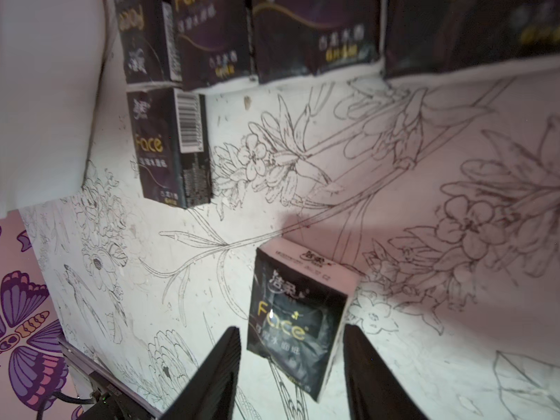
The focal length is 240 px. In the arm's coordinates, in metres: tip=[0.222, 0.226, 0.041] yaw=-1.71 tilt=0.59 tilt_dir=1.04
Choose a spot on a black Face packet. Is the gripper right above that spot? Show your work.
Black Face packet: pixel (298, 308)
Going straight down, the gripper lands at: (305, 324)
Gap right in the image ≈ -0.004 m
Gap up in the image ≈ 0.006 m
Image right, in the arm's axes = (cos(yaw), sin(yaw)) = (cos(-1.71), sin(-1.71)) = (-0.139, -0.990)
Image up, in the arm's axes = (-sin(yaw), cos(yaw)) = (0.990, -0.139)
Move = gap right × image right + gap up × image up = -0.004 × (-0.139, -0.990) + 0.006 × (0.990, -0.139) = (0.006, 0.003) m
Goal = tip + move = (0.222, 0.226) + (0.006, 0.003) = (0.228, 0.229) m
Distance to move = √(0.006² + 0.003²) = 0.007 m
Lined up (within 0.02 m)? 0.007 < 0.02, so yes
